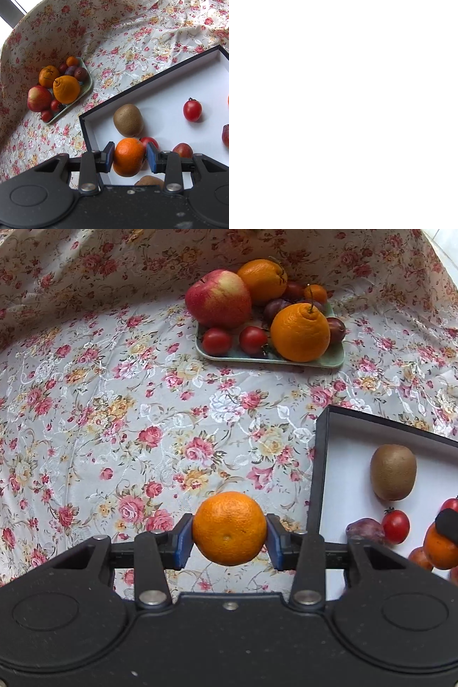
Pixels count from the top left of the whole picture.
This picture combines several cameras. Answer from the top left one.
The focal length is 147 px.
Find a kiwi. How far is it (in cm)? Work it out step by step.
Pixel: (128, 120)
Edge pixels: (121, 106), (136, 136)
Size in the image = √((136 − 121)² + (136 − 106)²) = 34 px
Real size ≈ 5.8 cm
Distance from the camera = focal length × real size ÷ size in the image = 147 × 5.8 ÷ 34 = 25.1 cm
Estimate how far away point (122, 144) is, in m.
0.125
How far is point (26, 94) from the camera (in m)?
0.396
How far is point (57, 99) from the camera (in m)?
0.320
